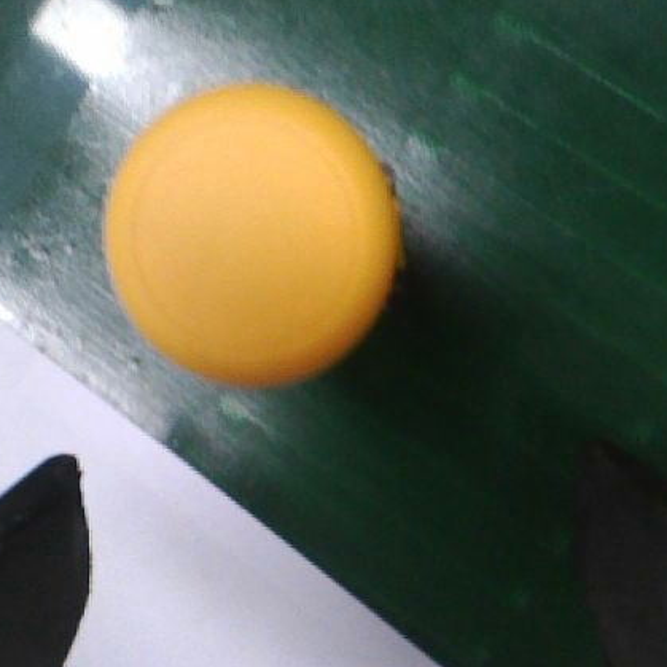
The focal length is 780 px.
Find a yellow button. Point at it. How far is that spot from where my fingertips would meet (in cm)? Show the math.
Where the fingertips would meet: pixel (346, 510), depth ≈ 11.7 cm
Yellow button: pixel (255, 230), depth ≈ 8.7 cm
Ahead = object depth - fingertip depth = 8.7 - 11.7 = -3.0 cm
Right of the fingertips ≈ -1.1 cm
Down from the fingertips ≈ -3.9 cm
Straight-line distance = √(ahead² + right² + down²) = √((-3.0)² + (-1.1)² + (-3.9)²) = 5.0 cm
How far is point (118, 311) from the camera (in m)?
0.178
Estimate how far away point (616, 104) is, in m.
0.170
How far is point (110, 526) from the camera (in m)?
0.252
